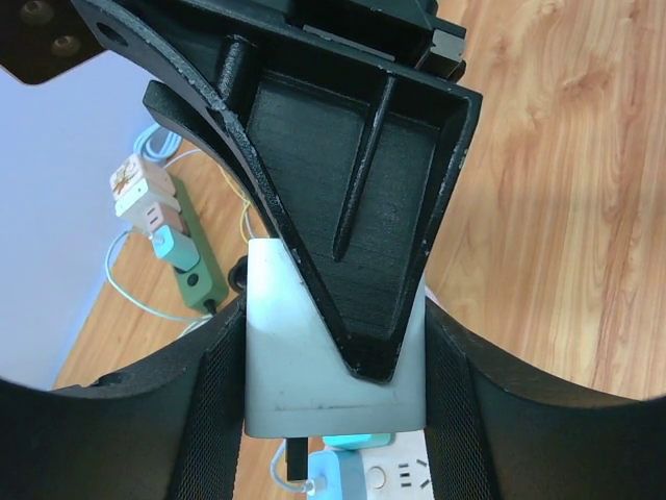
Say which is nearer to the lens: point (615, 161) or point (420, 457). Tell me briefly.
Point (420, 457), by the look of it.
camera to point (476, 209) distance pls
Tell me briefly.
Approximately 38.6 cm.
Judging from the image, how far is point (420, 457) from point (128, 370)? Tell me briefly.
26.9 cm or so.
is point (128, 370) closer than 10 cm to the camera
Yes.
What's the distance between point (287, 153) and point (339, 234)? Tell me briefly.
My estimate is 2.5 cm.
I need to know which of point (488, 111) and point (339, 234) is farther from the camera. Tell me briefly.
Point (488, 111) sits farther back.
